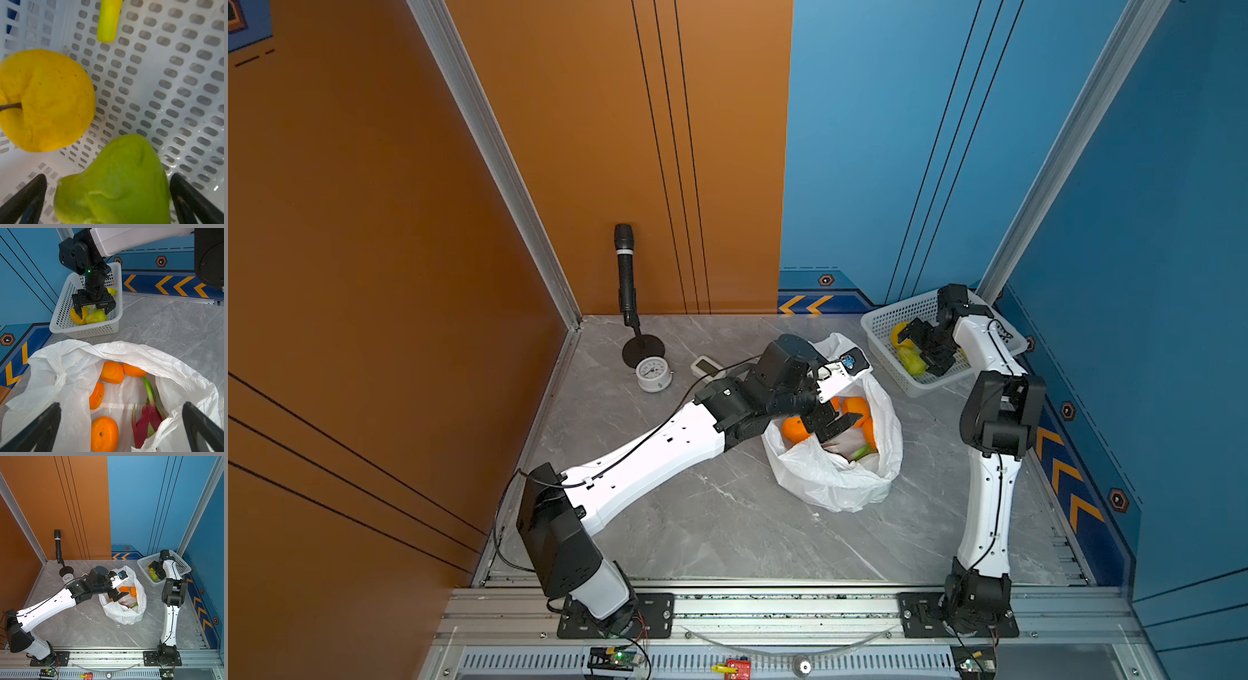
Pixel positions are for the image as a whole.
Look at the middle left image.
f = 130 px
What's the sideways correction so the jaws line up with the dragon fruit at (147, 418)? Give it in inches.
Right: 2.2 inches.
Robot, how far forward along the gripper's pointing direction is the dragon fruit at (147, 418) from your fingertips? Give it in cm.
10.9 centimetres.
